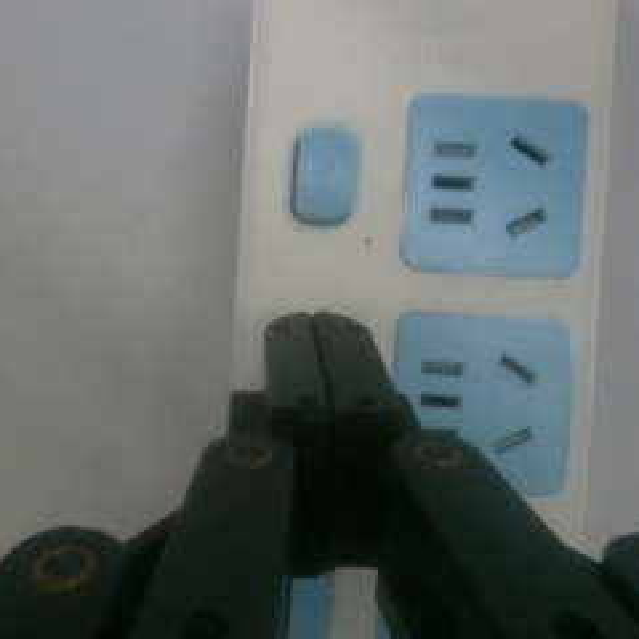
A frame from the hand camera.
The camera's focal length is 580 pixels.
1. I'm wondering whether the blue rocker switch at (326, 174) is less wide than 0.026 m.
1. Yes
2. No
1
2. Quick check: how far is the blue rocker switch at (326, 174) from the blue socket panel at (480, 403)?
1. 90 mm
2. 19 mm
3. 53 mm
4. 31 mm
3
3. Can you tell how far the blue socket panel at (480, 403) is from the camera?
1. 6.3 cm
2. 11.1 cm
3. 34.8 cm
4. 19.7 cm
2
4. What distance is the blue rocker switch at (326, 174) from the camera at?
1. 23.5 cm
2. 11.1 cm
2
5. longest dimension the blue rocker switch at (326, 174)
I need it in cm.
1.9 cm
